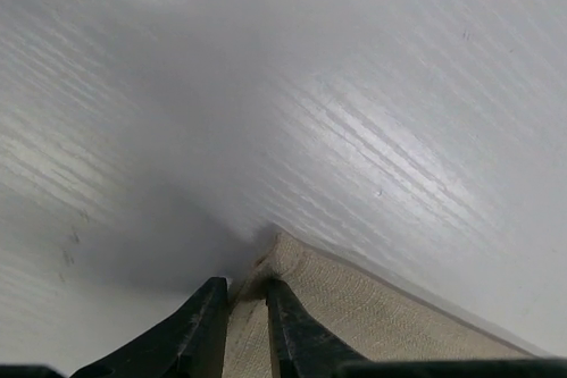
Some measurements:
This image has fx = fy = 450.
Sideways distance, fingertips to the cloth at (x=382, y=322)? Use a full sentence. -> Taken left-right from the claw, the cloth is located 2 inches to the right.
Depth of the cloth from the viewer? Use a full sentence. -> The distance from the camera to the cloth is 7 inches.
